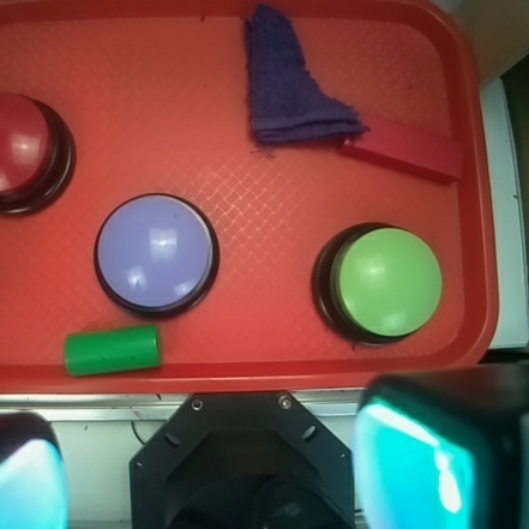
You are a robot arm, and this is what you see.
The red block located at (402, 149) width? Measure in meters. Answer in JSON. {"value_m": 0.034}
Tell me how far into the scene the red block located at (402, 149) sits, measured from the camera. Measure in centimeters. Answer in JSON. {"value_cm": 27.9}
